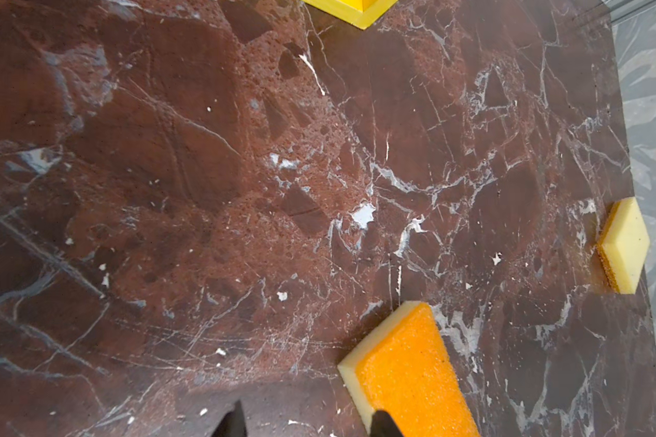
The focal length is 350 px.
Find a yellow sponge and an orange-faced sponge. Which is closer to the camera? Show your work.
Yellow sponge: at (625, 241), depth ≈ 43.3 cm
Orange-faced sponge: at (397, 370), depth ≈ 20.7 cm
Compare the depths: 20.7 < 43.3
Closer to the camera: orange-faced sponge
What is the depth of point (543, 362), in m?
0.336
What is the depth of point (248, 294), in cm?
18.3
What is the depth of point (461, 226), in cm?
28.9
